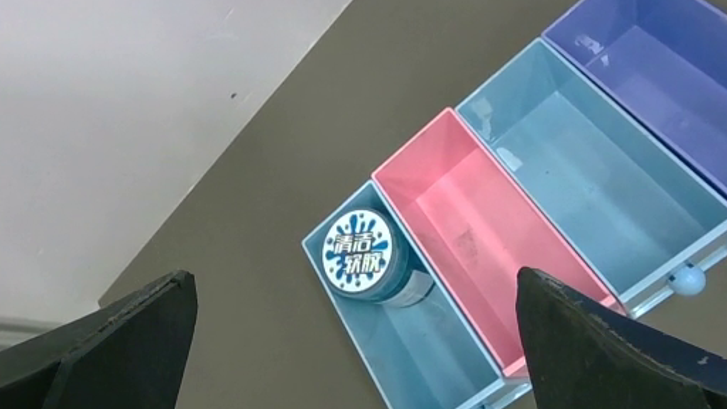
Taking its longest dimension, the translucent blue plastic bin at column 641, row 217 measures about 182 millimetres.
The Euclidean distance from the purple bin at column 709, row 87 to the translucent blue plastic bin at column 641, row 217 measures 99 millimetres.
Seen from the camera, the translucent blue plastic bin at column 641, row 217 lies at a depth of 364 millimetres.
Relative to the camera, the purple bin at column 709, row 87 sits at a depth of 366 millimetres.
